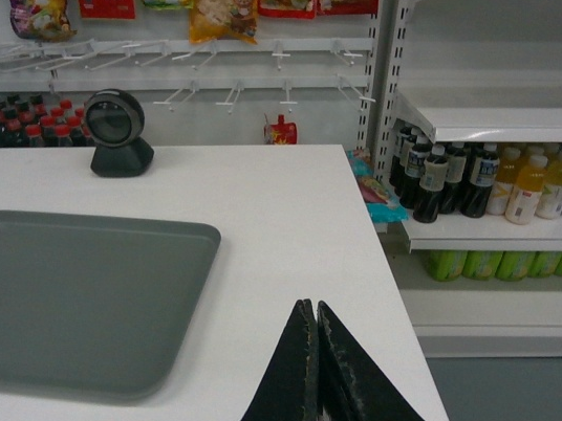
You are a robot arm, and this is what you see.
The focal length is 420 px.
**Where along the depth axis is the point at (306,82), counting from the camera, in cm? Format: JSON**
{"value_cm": 117.5}

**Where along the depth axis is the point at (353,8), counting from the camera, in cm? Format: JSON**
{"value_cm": 105.5}

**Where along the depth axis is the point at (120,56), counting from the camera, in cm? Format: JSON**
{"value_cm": 112.0}

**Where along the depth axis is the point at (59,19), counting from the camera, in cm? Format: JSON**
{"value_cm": 101.2}

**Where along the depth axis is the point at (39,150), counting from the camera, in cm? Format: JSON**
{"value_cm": 77.7}

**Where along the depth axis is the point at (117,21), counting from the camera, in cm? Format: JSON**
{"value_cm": 107.5}

